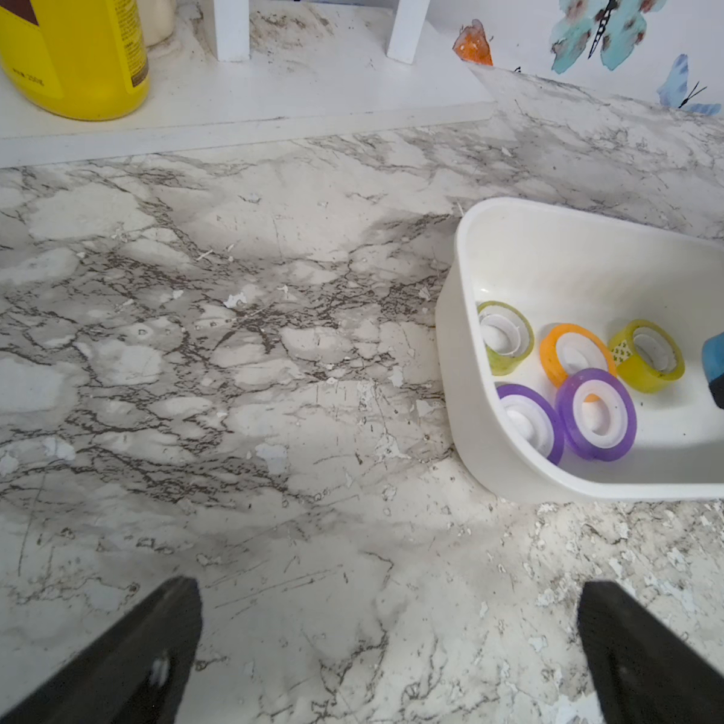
Prompt: Splitting the picture with one vertical line so the purple roll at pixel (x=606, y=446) and the yellow bottle at pixel (x=71, y=49) land on different sides, which side gets the yellow bottle at pixel (x=71, y=49): right or left?
Options: right | left
Response: left

Prompt: Which side of the photo is the purple roll not on, left or right?
Options: right | left
Response: left

Prompt: Should the camera swing right or left to carry the yellow bottle at pixel (x=71, y=49) away from the centre of the view?
Options: right | left
Response: right

Prompt: Which of the yellow bottle at pixel (x=71, y=49) or the purple roll sits with a smaller gap to the image's upper border?
Options: the purple roll | the yellow bottle
Response: the yellow bottle

